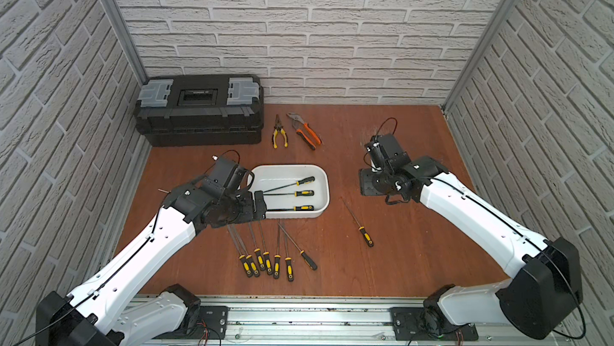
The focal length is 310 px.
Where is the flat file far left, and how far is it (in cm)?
(244, 259), 85.0 cm
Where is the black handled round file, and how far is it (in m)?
(312, 264), 0.840 m
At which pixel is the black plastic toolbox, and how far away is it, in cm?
(227, 108), 97.9 cm
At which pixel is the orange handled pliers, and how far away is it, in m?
(299, 125), 1.160 m
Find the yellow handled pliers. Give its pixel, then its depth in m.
(278, 127), 1.144 m
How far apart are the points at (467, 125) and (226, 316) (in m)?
1.038
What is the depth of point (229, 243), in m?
0.884
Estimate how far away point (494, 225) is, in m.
0.470
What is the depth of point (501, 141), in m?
0.963
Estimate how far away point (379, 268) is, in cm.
84.6
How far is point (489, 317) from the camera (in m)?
0.534
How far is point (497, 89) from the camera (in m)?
0.984
